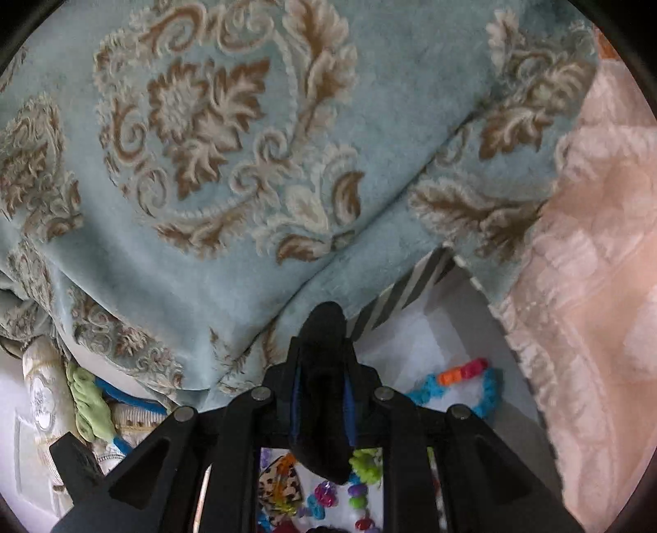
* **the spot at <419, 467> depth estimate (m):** 0.046
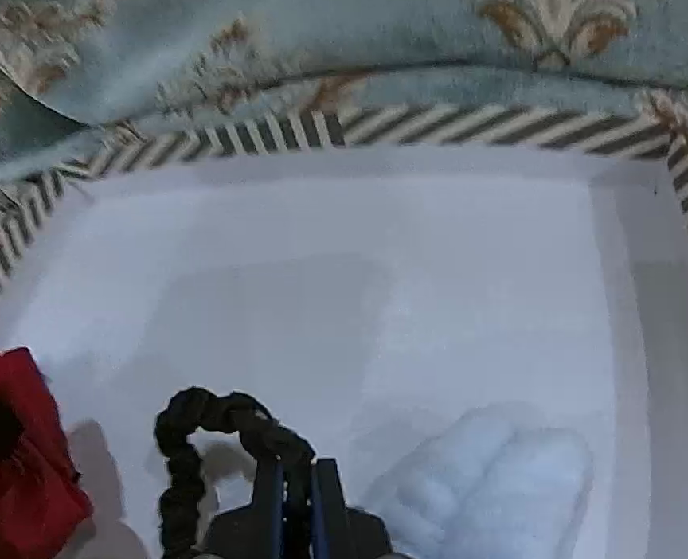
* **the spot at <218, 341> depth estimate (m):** 0.184
